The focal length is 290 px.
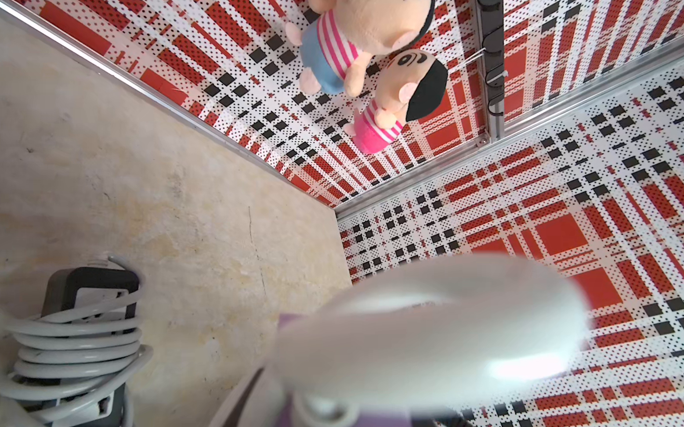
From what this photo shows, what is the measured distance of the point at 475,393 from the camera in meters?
0.066

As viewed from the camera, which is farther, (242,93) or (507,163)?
(507,163)

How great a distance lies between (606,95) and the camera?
699mm

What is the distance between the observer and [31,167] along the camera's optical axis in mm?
254

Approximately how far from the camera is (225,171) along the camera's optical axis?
49.5 centimetres

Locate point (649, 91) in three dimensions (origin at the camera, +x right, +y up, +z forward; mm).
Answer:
(658, 246, 674)

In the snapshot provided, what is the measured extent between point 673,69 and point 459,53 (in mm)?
507

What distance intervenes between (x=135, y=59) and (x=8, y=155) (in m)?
0.233

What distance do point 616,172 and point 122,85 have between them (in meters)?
0.921

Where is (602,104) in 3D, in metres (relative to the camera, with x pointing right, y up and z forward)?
(0.587, 0.232, 0.707)

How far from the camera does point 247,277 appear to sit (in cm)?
44.7

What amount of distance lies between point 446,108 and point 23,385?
71.3 centimetres

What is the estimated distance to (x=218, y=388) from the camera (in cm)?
33.7

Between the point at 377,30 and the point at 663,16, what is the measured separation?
0.622 meters

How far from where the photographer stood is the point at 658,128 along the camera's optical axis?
2.134ft

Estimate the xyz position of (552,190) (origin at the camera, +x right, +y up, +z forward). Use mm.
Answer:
(480, 49, 706)

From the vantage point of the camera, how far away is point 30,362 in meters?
0.178

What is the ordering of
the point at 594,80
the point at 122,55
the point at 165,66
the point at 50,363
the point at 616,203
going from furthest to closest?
the point at 594,80 > the point at 616,203 > the point at 165,66 > the point at 122,55 > the point at 50,363

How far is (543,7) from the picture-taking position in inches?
19.32

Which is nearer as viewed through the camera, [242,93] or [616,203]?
[242,93]

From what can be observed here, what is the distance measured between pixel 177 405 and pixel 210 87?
1.418 feet

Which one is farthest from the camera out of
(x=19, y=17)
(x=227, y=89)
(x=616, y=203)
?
(x=616, y=203)

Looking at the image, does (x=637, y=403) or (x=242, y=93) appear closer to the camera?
(x=242, y=93)
